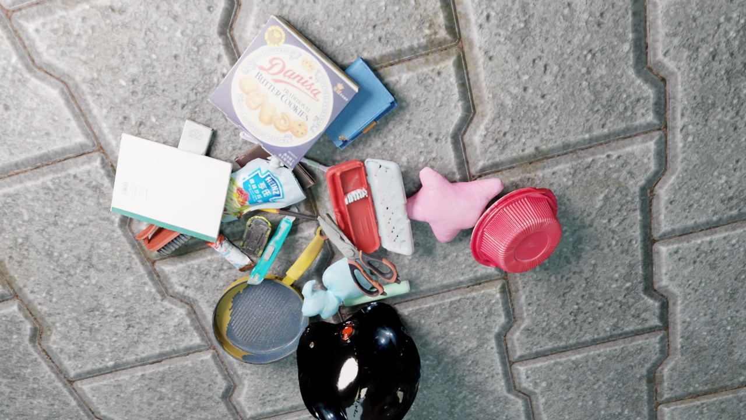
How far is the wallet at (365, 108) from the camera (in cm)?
92.6
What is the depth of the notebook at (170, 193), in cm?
96.0
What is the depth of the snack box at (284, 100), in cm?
88.7
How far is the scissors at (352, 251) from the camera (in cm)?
101.8
